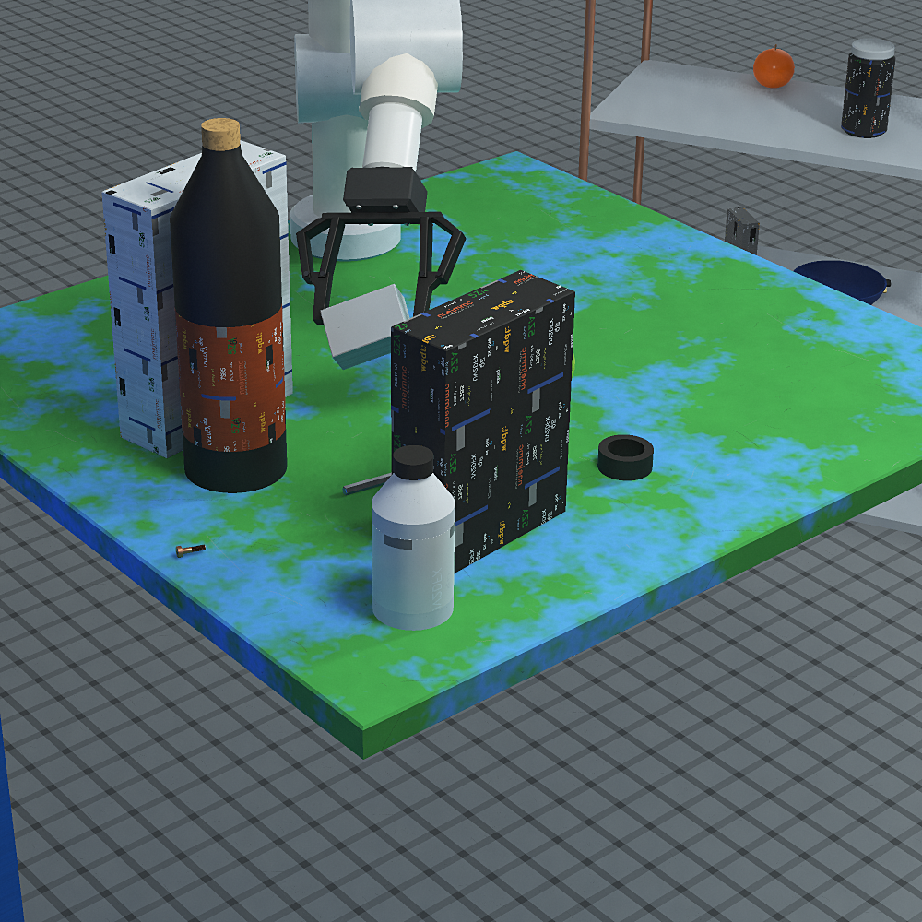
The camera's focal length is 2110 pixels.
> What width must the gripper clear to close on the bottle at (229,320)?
0.3 ft.
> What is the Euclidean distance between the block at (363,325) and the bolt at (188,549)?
0.9 ft.
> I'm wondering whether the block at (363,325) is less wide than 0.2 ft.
No.
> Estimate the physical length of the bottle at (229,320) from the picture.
1.0 ft.
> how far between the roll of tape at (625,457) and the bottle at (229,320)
1.2 ft.
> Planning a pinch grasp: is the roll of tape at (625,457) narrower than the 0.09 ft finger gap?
No.
